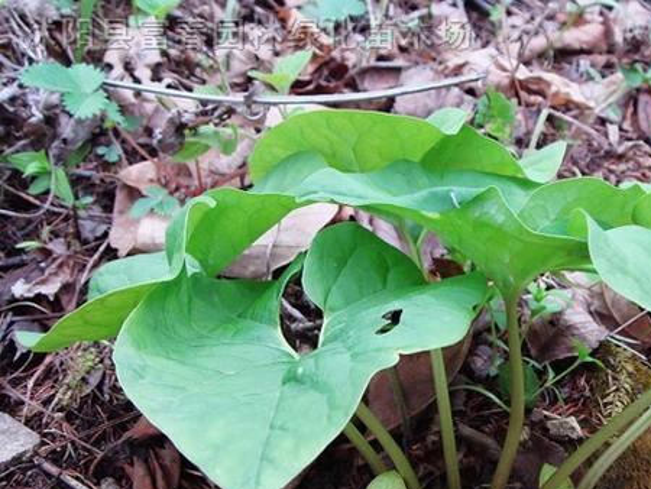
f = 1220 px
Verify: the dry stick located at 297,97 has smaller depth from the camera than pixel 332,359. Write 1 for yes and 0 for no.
0
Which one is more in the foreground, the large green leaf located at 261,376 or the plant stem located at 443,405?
the large green leaf
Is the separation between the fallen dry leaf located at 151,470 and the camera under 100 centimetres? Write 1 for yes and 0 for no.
1
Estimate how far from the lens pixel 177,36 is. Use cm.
88.4 centimetres
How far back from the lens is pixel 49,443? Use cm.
64.0 centimetres
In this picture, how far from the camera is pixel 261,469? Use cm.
44.2 centimetres
